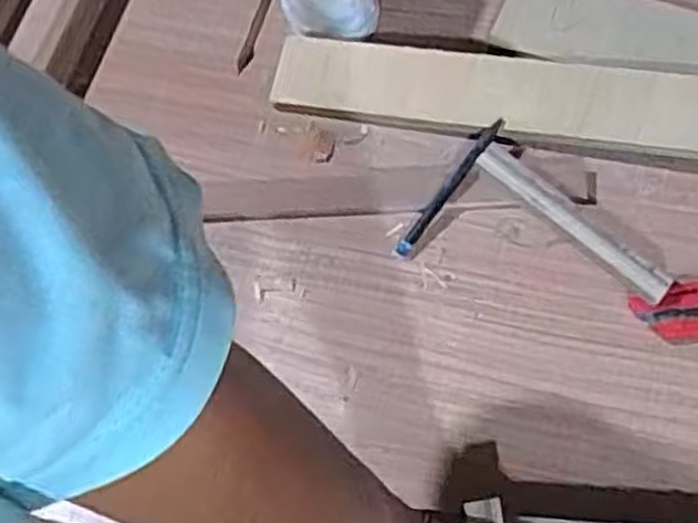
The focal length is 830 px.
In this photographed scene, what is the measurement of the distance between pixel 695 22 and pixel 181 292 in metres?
0.44

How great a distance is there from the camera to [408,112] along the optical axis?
54.3 centimetres

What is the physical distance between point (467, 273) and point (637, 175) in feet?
0.42

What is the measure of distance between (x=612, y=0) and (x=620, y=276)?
0.665 feet

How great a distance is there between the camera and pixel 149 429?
0.24 metres

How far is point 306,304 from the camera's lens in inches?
20.27

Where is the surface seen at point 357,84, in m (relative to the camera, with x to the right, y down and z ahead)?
(0.008, -0.117, 0.553)

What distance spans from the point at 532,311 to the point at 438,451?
0.10m

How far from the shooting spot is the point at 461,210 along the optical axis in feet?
1.69

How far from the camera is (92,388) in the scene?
0.22 meters

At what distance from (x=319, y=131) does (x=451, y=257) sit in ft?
0.42

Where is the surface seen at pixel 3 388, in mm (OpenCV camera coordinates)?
(-76, 29, 202)

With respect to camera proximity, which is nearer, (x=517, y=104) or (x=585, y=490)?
(x=585, y=490)

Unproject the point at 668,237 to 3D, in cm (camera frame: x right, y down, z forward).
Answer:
(19.9, -1.5, 49.0)

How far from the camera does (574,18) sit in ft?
1.78

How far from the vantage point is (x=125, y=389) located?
0.739 feet

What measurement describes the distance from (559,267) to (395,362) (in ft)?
0.38

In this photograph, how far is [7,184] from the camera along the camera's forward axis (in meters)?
0.20

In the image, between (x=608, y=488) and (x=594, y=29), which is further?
(x=594, y=29)

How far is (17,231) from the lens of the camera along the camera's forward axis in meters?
0.20

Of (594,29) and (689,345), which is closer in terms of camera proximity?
(689,345)
